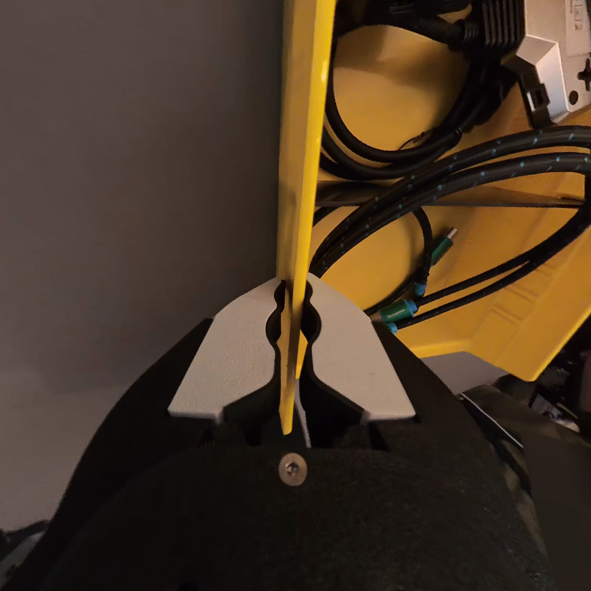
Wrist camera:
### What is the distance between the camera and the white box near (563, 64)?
0.123 m

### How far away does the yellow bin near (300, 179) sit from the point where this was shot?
0.091 m

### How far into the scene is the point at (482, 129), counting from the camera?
0.189 m

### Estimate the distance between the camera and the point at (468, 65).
0.163 m

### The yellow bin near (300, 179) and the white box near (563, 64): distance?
0.153 m

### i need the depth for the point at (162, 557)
0.039 m

